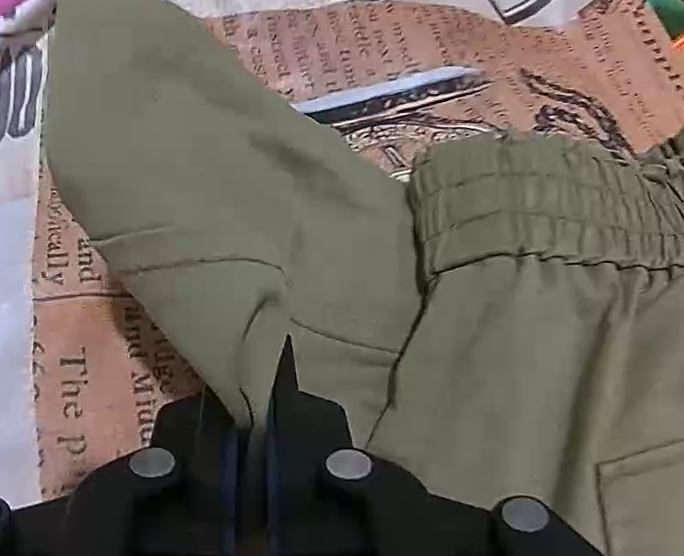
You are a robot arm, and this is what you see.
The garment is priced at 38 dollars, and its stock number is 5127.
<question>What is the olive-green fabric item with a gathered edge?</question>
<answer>It is a garment with an elasticated waistband.</answer>
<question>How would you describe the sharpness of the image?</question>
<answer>Slightly soft and grainy</answer>
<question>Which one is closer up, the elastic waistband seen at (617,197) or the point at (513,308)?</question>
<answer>the point at (513,308)</answer>
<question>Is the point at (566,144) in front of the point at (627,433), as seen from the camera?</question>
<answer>no</answer>
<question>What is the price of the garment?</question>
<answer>The garment is priced at 38 dollars.</answer>
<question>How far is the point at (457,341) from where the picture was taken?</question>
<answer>6.0 inches</answer>
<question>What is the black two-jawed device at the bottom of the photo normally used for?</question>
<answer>Gripping and holding objects</answer>
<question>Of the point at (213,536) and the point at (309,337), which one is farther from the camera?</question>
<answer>the point at (309,337)</answer>
